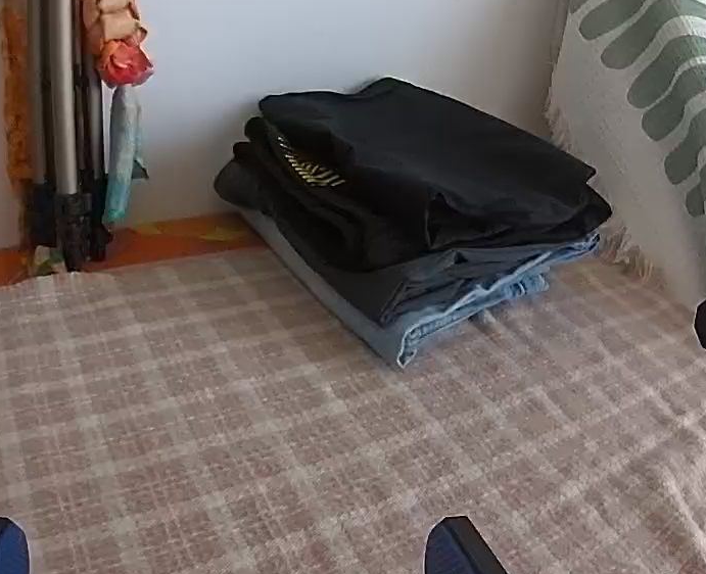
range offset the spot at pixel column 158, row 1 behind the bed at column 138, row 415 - 13.0 centimeters.
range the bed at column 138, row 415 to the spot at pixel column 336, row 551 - 14.3 centimeters.
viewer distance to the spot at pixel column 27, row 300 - 42.0 centimeters.
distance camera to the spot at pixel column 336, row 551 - 28.8 centimeters.
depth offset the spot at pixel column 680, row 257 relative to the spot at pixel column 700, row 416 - 17.4 centimeters.
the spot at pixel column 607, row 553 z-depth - 31.0 centimeters.
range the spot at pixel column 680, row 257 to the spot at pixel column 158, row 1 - 56.4 centimeters.
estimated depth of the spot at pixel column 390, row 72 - 63.7 centimeters.
